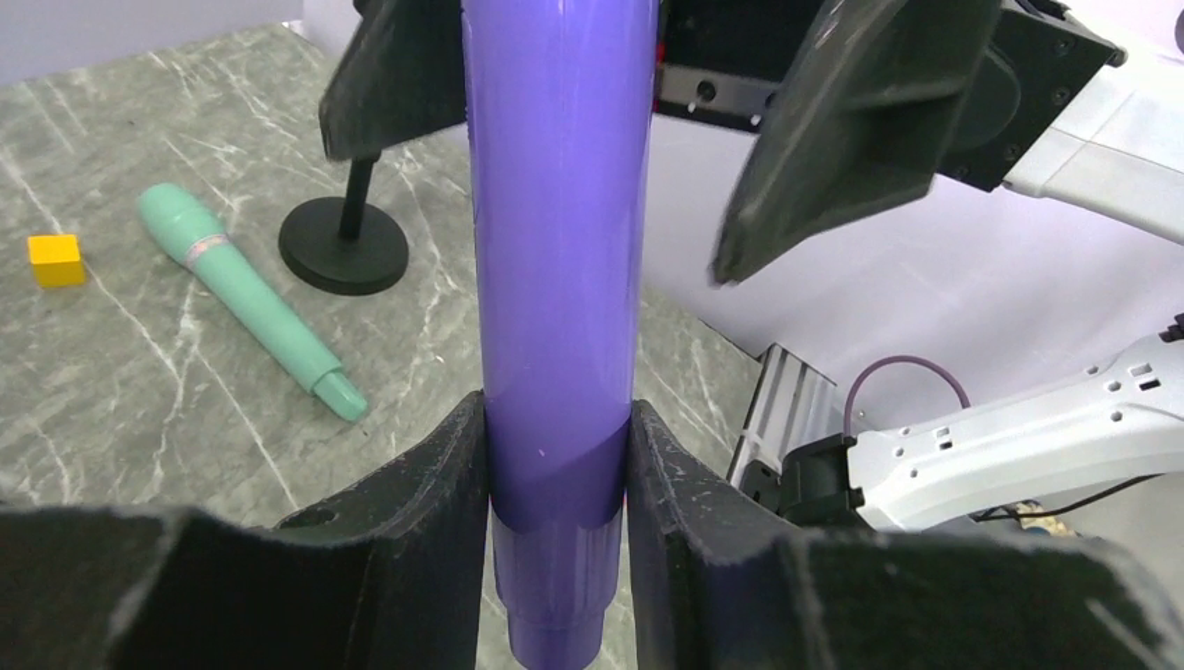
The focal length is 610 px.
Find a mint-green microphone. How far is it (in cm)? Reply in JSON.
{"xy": [183, 224], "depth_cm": 44.6}
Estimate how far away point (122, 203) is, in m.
0.479
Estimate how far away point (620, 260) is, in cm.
11.1
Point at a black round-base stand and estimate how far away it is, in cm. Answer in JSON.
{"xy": [342, 240], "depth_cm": 53.1}
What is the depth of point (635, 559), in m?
0.109
